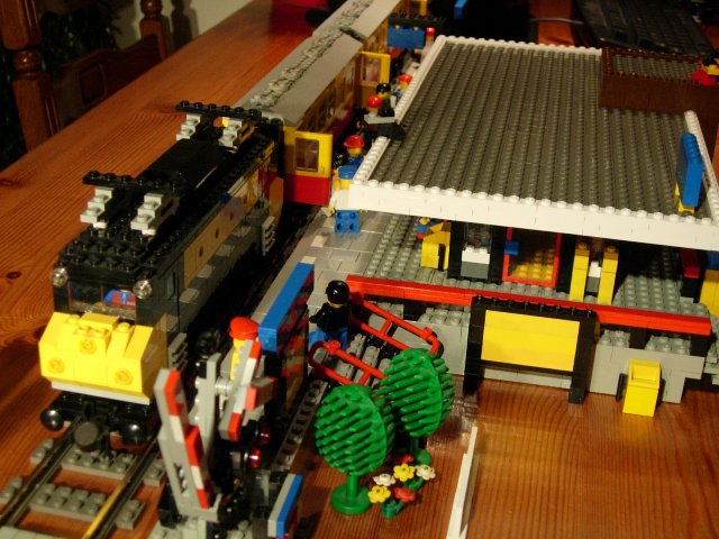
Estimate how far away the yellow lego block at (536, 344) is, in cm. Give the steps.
Edge pixels: (483, 335), (577, 347)
True span ≈ 5.0 cm
Span in the image = √((577 - 483)² + (347 - 335)²) = 95 px
Focal length ≈ 1060 px
Distance from the camera = focal length × true span / span in the image = 1060 × 5.0 / 95 = 55.8 cm
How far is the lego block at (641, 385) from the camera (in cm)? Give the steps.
Edge pixels: (646, 360), (638, 415)
True span ≈ 2.9 cm
Span in the image = √((646 - 638)² + (415 - 360)²) = 56 px
Distance from the camera = focal length × true span / span in the image = 1060 × 2.9 / 56 = 54.9 cm
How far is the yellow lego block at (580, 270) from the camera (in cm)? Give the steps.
Edge pixels: (584, 241), (576, 301)
True span ≈ 3.4 cm
Span in the image = √((584 - 576)² + (301 - 241)²) = 61 px
Distance from the camera = focal length × true span / span in the image = 1060 × 3.4 / 61 = 59.1 cm
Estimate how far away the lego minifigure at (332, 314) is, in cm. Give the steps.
Edge pixels: (332, 280), (328, 341)
True span ≈ 3.3 cm
Span in the image = √((332 - 328)² + (341 - 280)²) = 61 px
Distance from the camera = focal length × true span / span in the image = 1060 × 3.3 / 61 = 57.3 cm
